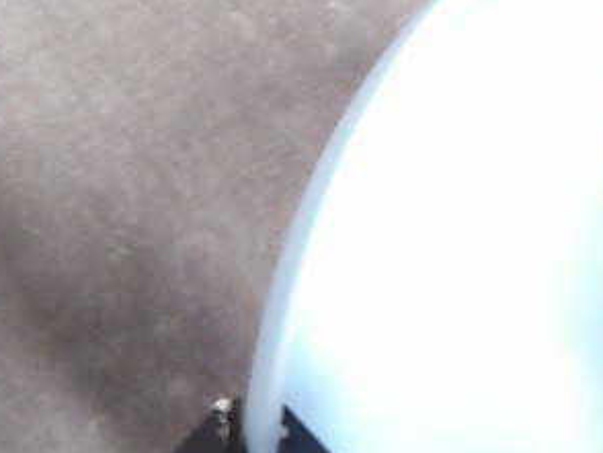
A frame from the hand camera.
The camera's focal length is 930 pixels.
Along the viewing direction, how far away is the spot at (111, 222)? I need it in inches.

12.5 inches.

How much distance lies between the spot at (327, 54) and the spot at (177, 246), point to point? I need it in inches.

4.1 inches.

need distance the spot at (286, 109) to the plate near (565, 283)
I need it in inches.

7.6 inches.

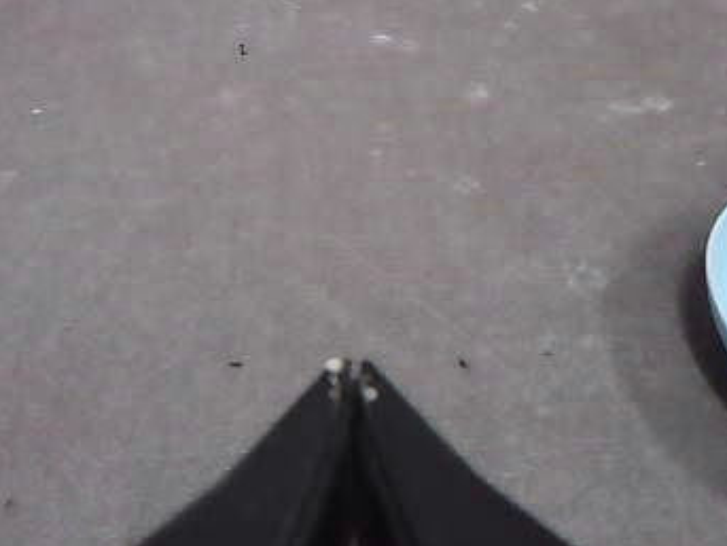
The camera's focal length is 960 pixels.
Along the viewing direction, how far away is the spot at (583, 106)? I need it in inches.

18.3 inches.

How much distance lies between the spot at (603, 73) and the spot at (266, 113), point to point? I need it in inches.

7.0 inches.

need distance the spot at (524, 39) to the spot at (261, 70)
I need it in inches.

5.9 inches.

